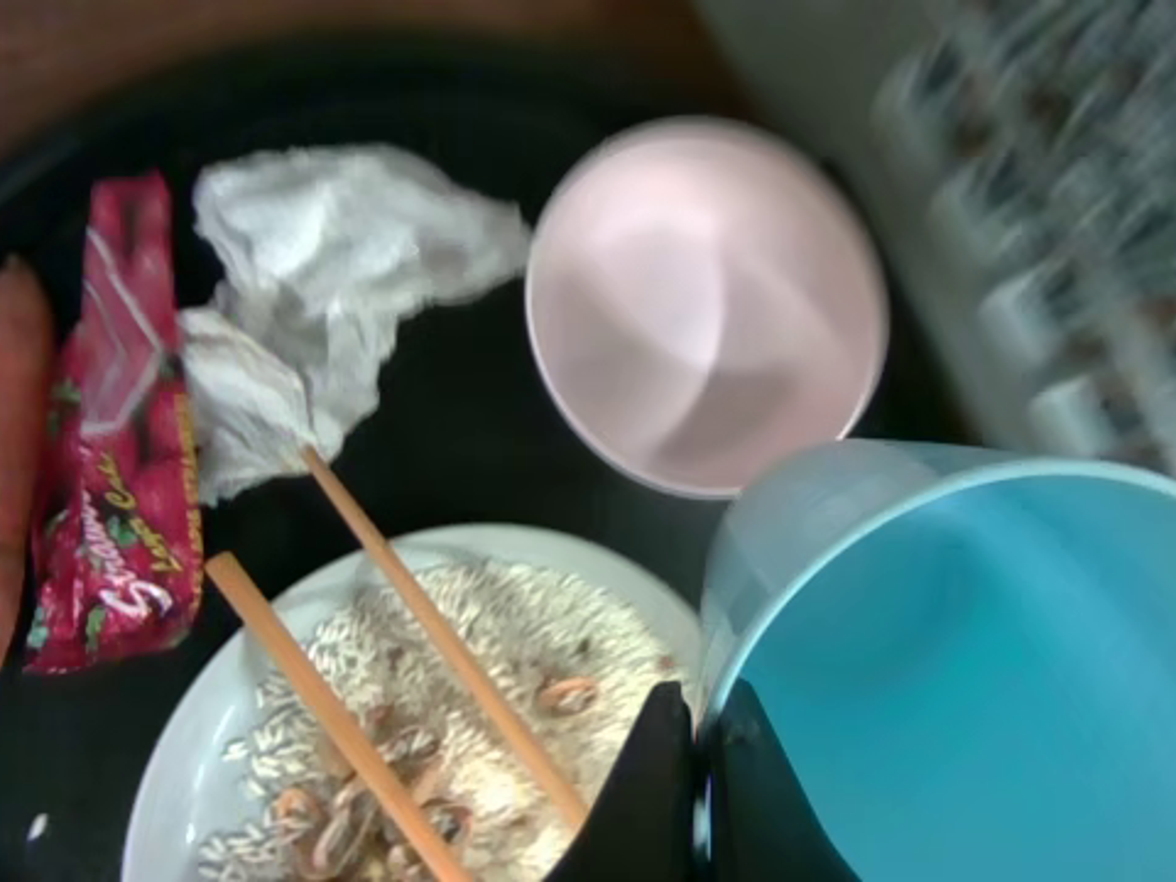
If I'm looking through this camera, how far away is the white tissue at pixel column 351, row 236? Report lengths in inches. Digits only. 9.9
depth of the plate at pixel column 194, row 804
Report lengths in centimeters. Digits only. 23.1
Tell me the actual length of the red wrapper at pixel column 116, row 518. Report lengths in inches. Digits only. 5.3
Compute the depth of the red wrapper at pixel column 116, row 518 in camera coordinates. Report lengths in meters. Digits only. 0.219
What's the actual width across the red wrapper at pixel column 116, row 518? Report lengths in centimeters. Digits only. 4.0
